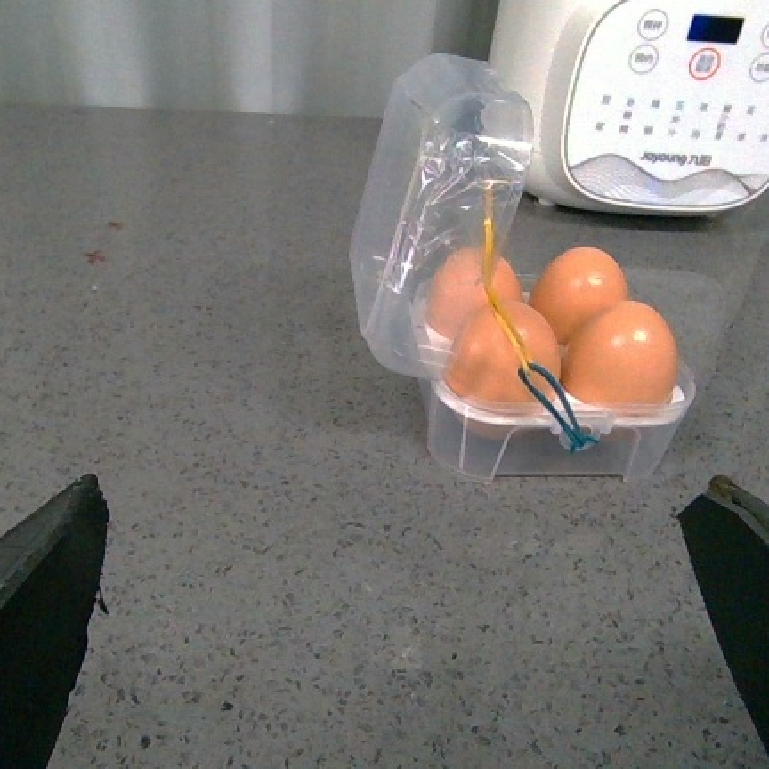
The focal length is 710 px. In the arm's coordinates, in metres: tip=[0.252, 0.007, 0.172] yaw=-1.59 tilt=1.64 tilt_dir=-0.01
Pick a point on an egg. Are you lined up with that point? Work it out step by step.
Egg: pixel (623, 358)
Going straight down, the gripper lands: below the picture
Offset right in the picture ≈ 0.093 m
Offset up in the picture ≈ 0.139 m
Picture right, in the arm's axes = (cos(yaw), sin(yaw)) = (cos(-1.59), sin(-1.59)) = (-0.019, -1.000)
Picture up, in the arm's axes = (-sin(yaw), cos(yaw)) = (1.000, -0.019)
Move = offset right · picture right + offset up · picture up = 0.093 · (-0.019, -1.000) + 0.139 · (1.000, -0.019) = (0.137, -0.096) m
Goal = tip + move = (0.252, 0.007) + (0.137, -0.096) = (0.389, -0.089) m
Length of the move = √(0.137² + (-0.096)²) = 0.167 m
Lined up (within 0.02 m)? 0.167 ≥ 0.02, so no
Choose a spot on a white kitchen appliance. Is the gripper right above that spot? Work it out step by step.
White kitchen appliance: pixel (659, 40)
Going straight down, the gripper lands: below the picture
Offset right in the picture ≈ 0.183 m
Offset up in the picture ≈ 0.374 m
Picture right, in the arm's axes = (cos(yaw), sin(yaw)) = (cos(-1.59), sin(-1.59)) = (-0.019, -1.000)
Picture up, in the arm's axes = (-sin(yaw), cos(yaw)) = (1.000, -0.019)
Move = offset right · picture right + offset up · picture up = 0.183 · (-0.019, -1.000) + 0.374 · (1.000, -0.019) = (0.371, -0.190) m
Goal = tip + move = (0.252, 0.007) + (0.371, -0.190) = (0.623, -0.183) m
Length of the move = √(0.371² + (-0.190)²) = 0.417 m
Lined up (within 0.02 m)? 0.417 ≥ 0.02, so no
